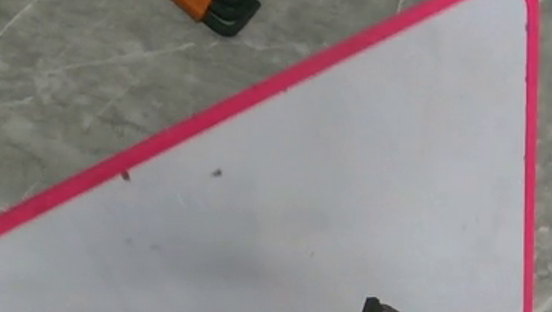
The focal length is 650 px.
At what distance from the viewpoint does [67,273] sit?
23.1cm

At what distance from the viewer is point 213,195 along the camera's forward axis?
0.253 metres

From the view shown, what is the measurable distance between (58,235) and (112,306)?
4.1cm

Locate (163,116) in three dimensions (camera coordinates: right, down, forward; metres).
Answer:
(-0.071, -0.024, 0.409)

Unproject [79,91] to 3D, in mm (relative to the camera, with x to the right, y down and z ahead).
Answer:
(-121, -40, 395)

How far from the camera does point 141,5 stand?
0.413 meters

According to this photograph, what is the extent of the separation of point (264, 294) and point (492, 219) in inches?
5.29

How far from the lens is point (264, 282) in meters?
0.287

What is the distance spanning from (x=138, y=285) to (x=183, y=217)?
1.30 inches

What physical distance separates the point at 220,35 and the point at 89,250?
0.225 m

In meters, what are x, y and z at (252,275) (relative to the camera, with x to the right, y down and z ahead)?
(-0.011, 0.052, 0.281)

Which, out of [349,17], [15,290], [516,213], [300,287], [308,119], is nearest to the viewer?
[15,290]

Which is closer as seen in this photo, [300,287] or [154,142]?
[154,142]

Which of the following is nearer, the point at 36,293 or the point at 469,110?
the point at 36,293

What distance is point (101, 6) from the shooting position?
0.406 m

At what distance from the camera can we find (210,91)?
42.0 cm

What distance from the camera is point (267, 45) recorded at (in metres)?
0.435

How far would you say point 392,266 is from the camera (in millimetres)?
327

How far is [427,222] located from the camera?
0.326 meters

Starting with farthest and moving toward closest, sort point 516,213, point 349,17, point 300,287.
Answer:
point 349,17, point 516,213, point 300,287

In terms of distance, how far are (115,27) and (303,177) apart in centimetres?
19.4

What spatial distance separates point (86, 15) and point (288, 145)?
7.94 inches

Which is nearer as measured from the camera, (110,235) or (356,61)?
(110,235)
